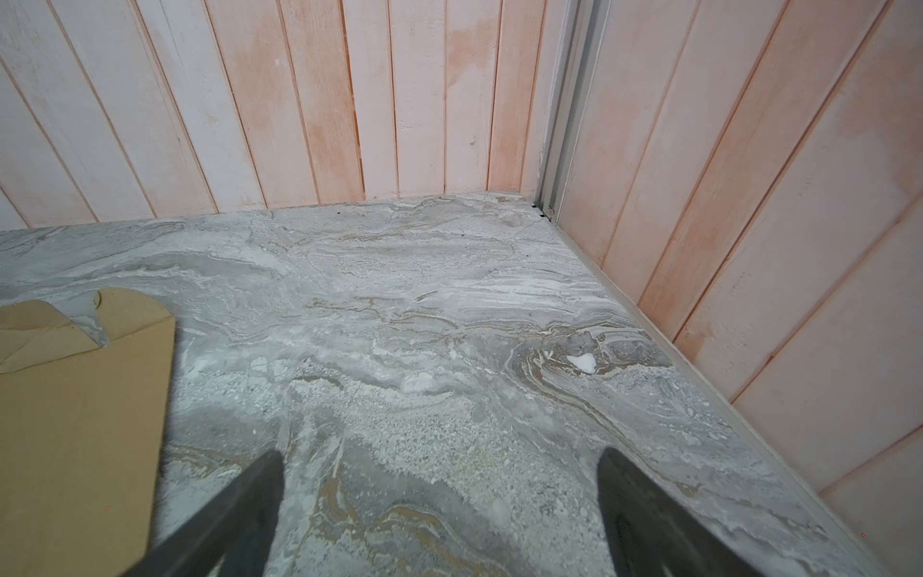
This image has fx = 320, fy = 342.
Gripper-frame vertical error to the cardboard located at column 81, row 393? 8.2cm down
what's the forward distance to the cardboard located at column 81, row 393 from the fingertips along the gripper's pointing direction 11.3cm
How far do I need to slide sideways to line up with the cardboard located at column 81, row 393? 25.3cm left
